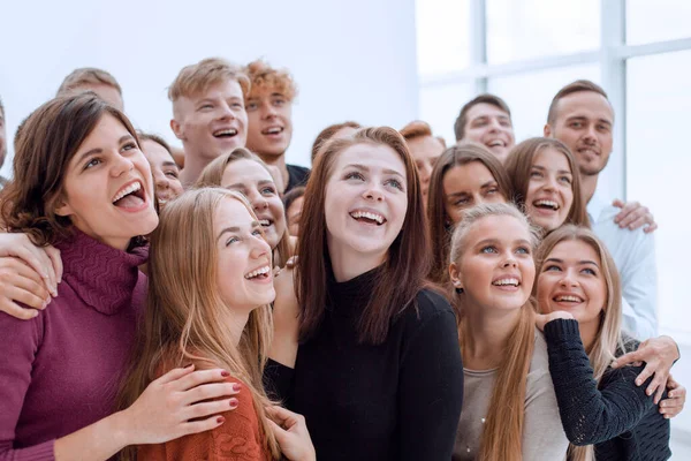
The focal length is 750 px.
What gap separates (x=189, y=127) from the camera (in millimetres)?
2969

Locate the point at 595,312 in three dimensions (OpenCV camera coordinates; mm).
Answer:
(762, 251, 2289)

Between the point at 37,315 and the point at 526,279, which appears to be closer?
the point at 37,315

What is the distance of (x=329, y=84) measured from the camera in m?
5.28

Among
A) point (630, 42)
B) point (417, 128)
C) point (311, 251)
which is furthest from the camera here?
point (630, 42)

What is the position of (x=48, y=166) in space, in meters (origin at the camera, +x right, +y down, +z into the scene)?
(-0.60, -0.13, 1.52)

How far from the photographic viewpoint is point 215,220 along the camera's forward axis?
5.57ft

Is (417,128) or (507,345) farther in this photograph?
(417,128)

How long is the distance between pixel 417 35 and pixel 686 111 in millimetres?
2361

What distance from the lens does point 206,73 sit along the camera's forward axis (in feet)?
9.80

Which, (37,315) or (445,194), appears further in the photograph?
(445,194)

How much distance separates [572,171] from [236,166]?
134 cm

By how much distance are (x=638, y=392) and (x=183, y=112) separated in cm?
196

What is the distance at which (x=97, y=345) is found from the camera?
1.55m

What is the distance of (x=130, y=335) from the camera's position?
1637mm

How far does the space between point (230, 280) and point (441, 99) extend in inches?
217

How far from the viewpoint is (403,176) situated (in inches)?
72.0

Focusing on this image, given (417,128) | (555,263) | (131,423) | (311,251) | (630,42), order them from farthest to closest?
(630,42)
(417,128)
(555,263)
(311,251)
(131,423)

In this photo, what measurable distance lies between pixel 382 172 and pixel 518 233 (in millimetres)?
520

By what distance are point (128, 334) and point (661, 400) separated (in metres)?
1.46

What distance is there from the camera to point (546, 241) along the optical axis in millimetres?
2451

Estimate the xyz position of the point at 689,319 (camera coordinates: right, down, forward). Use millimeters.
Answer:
(2246, 583, 4914)

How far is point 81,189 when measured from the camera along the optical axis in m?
1.55
